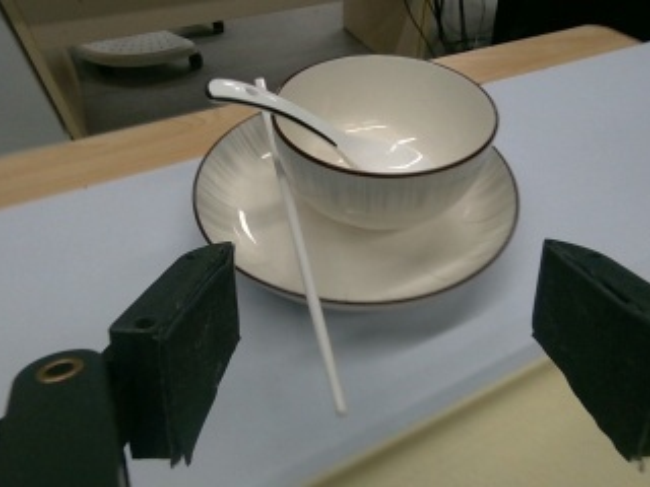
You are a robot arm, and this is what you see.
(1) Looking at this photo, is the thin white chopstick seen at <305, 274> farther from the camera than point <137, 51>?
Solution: no
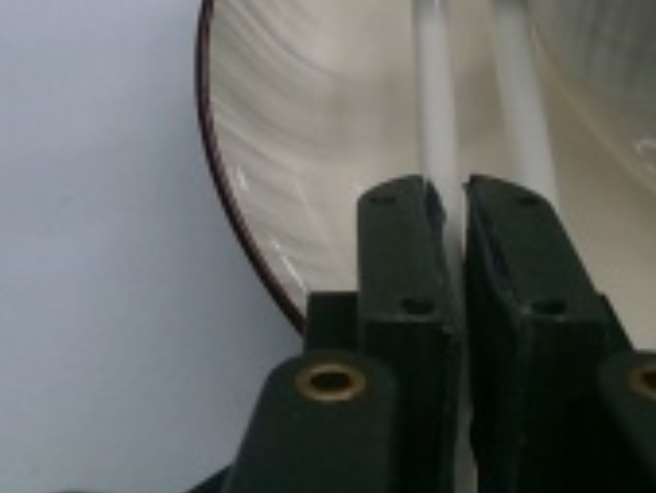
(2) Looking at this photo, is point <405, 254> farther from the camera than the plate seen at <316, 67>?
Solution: no
